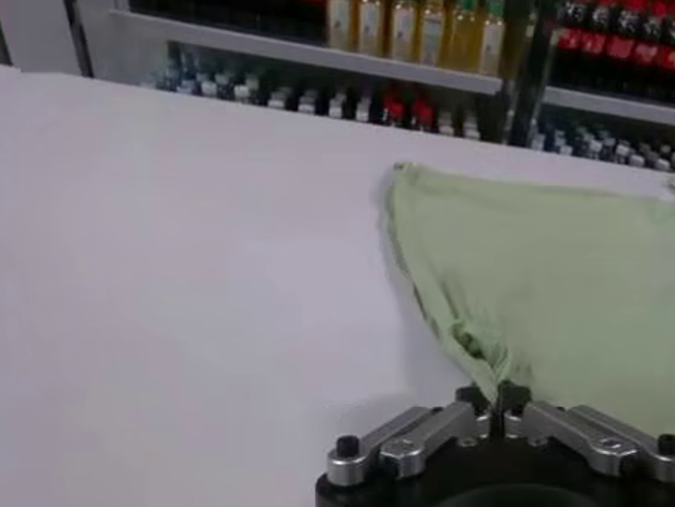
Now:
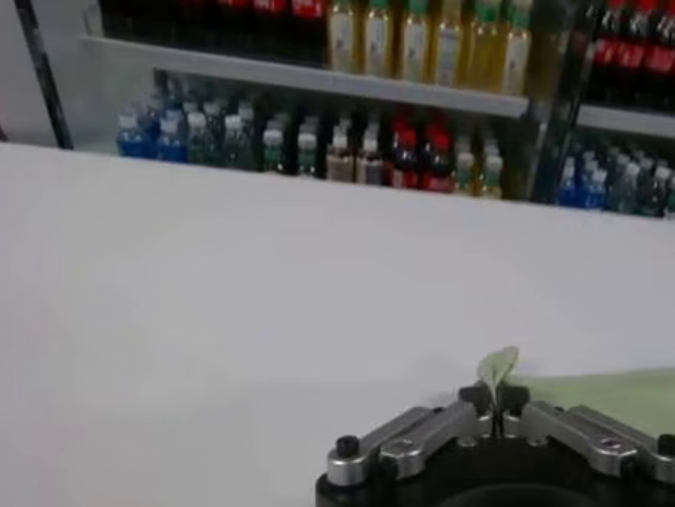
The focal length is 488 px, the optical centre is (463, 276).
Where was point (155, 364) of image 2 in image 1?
[218, 197]
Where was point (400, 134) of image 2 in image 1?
[389, 108]
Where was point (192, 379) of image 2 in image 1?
[240, 205]
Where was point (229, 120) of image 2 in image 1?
[237, 89]
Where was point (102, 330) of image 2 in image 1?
[183, 180]
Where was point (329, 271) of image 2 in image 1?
[324, 165]
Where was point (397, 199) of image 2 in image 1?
[374, 130]
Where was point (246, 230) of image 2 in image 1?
[267, 139]
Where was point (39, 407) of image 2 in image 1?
[157, 208]
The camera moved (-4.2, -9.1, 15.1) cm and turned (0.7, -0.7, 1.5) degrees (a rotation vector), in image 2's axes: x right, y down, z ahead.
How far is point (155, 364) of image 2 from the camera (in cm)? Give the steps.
Match in image 1: (218, 197)
Lens distortion: small
With the camera's turn undone = (218, 197) rotated by (-0.7, 0.7, -1.5) degrees = (224, 210)
Parallax in y = 210 - 364 = -154 px
Pixels from centre = 210 - 276 = -66 px
Depth = (focal length * move down - pixels from centre * move ahead) / parallax = (488 * (-9.1) - (-66) * 15.1) / (-154) = (-4440.8 - (-996.6)) / (-154) = -3444.2 / (-154) = 22.4 cm
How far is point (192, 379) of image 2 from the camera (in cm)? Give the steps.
Match in image 1: (240, 205)
Lens distortion: small
With the camera's turn undone = (240, 205) rotated by (-0.7, 0.7, -1.5) degrees = (246, 217)
Parallax in y = 217 - 379 = -162 px
Pixels from centre = 217 - 276 = -59 px
Depth = (focal length * move down - pixels from centre * move ahead) / parallax = (488 * (-9.1) - (-59) * 15.1) / (-162) = (-4440.8 - (-890.9)) / (-162) = -3549.9 / (-162) = 21.9 cm
